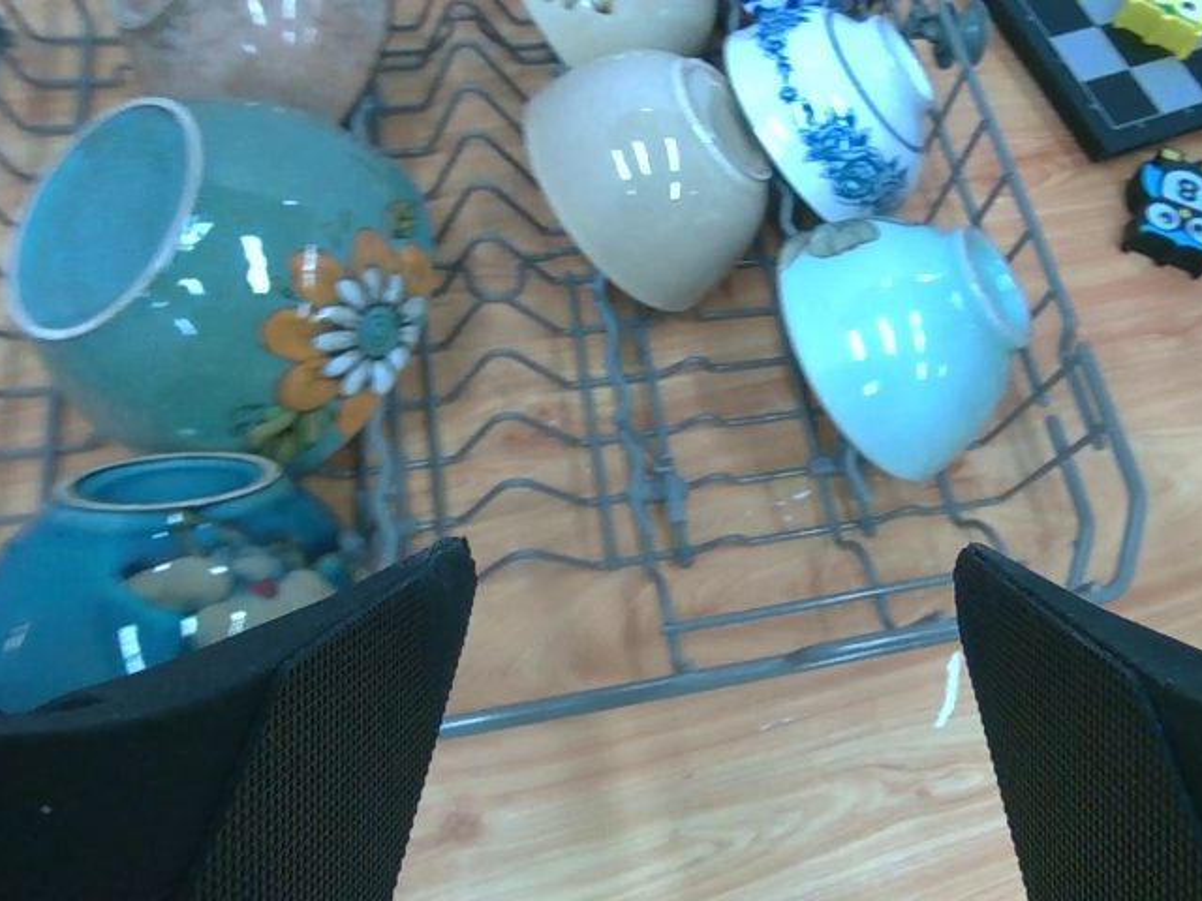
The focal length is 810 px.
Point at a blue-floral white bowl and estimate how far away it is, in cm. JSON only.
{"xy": [829, 79], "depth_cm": 34.0}
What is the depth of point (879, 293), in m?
0.301
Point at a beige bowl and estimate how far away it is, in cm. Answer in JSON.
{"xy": [650, 167], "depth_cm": 31.6}
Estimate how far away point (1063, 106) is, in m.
0.468
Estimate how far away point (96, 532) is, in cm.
22.4
